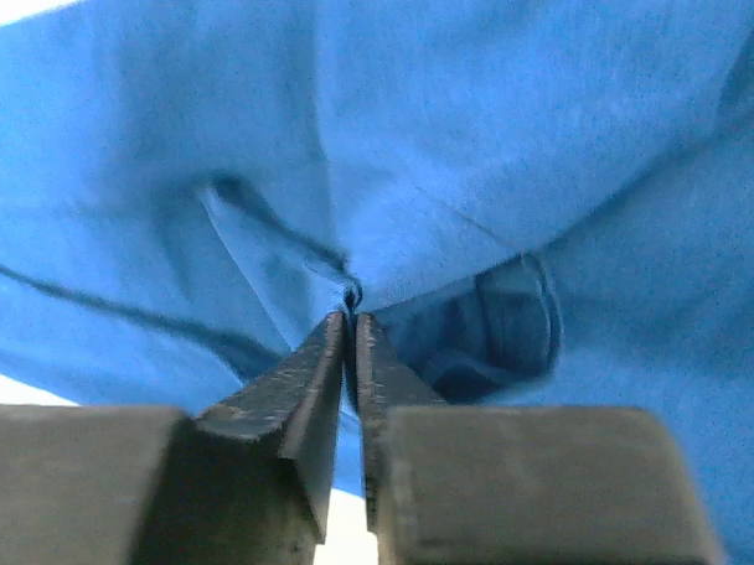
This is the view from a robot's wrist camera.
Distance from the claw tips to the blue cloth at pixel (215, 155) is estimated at 10.0 cm.
